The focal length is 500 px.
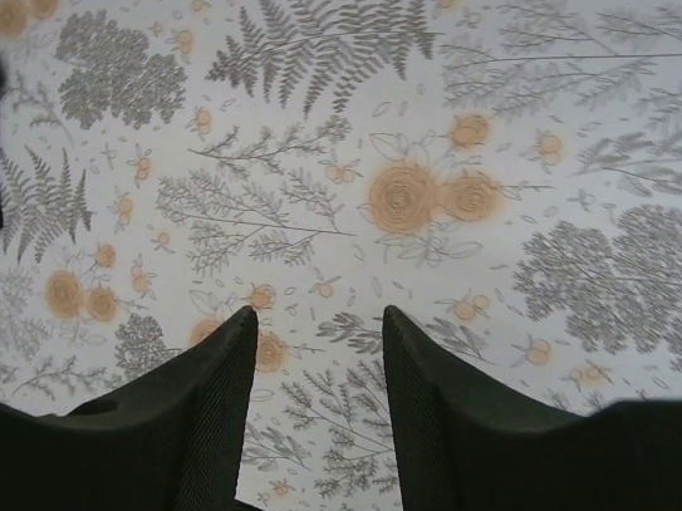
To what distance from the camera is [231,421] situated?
104mm

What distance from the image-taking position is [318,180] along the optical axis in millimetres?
323

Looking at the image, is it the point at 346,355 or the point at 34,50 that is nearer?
the point at 346,355

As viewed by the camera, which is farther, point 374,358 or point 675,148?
point 374,358

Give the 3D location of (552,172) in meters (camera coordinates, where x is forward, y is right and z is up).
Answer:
(0.280, 0.118, 0.047)

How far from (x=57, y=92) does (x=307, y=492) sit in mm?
364

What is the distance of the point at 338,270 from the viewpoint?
0.323 meters

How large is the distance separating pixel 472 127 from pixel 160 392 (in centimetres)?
25.5

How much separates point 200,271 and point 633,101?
289 millimetres

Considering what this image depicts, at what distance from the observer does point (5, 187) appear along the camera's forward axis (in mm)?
410

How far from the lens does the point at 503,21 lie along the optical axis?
0.926 feet

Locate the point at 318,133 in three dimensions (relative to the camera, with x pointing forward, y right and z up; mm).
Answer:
(321, -15, 79)

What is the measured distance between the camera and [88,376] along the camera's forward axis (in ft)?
1.296

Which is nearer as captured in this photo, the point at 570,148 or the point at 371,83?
the point at 570,148

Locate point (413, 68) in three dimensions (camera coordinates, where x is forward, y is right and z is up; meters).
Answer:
(0.299, 0.044, 0.113)

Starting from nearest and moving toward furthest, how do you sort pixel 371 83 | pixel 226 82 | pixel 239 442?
pixel 239 442 → pixel 371 83 → pixel 226 82

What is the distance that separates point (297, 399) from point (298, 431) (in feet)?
0.073

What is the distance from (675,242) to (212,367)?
10.42 inches

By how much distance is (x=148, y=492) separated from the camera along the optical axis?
0.058 meters

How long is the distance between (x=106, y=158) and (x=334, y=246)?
0.651 feet

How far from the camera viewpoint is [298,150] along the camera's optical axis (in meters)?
0.326

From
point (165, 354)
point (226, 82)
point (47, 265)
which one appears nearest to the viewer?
point (226, 82)

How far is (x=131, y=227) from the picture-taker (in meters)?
0.372
